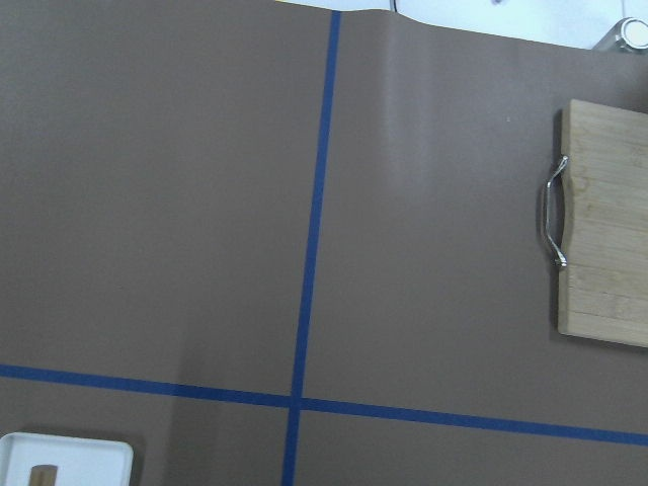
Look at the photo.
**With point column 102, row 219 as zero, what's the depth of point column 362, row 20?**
69 millimeters behind.

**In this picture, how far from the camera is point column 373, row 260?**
444 millimeters from the camera.

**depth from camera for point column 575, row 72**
Point column 575, row 72 sits about 508 millimeters away.

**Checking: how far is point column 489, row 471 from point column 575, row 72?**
It's about 417 millimeters.

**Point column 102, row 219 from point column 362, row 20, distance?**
Best guess: 331 millimeters.

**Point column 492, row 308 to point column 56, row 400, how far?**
My estimate is 393 millimeters.

